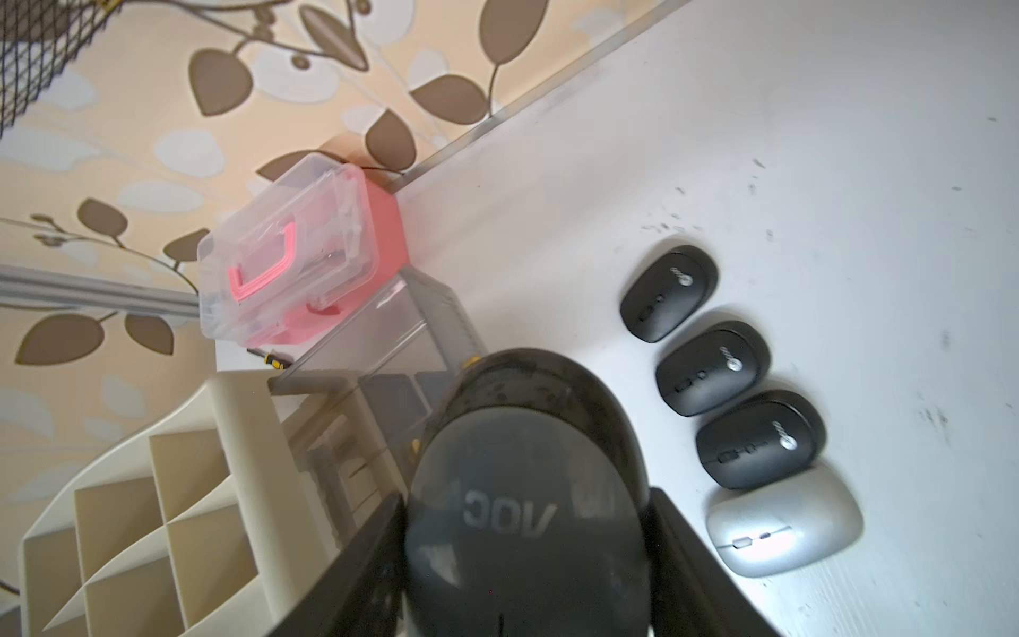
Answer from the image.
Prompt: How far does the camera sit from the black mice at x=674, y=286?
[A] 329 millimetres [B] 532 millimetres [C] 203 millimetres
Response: A

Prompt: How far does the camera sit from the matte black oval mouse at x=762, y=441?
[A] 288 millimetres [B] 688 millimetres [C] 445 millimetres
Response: A

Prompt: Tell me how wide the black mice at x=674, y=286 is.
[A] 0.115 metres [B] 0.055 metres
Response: B

